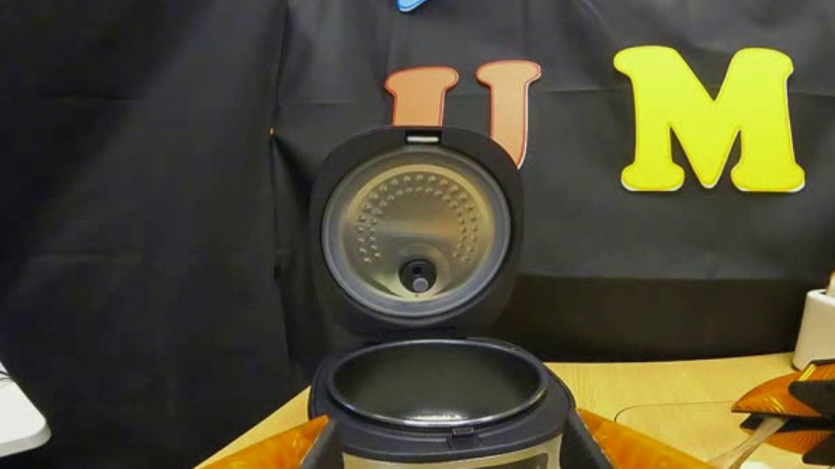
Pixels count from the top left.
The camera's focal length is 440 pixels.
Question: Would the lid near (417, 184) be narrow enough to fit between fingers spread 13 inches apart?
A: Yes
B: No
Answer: A

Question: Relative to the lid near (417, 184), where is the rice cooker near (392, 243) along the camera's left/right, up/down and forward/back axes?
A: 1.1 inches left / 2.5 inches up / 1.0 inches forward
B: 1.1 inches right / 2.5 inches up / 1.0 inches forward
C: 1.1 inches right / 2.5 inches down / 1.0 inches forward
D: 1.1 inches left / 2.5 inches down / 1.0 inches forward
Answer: D

